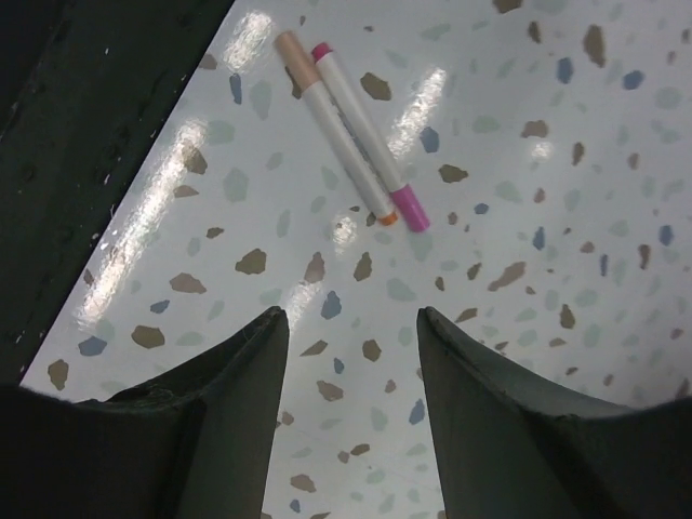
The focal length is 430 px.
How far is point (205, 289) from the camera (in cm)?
25.8
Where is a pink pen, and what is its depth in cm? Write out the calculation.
Pixel: (328, 64)
Endpoints: (317, 46), (422, 230)
Size in the image = √((422 − 317)² + (230 − 46)²) = 212 px
Real size ≈ 12.3 cm
Distance = focal length × real size / size in the image = 430 × 12.3 / 212 = 24.9 cm
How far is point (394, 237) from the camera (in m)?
0.273
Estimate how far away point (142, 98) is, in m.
0.229
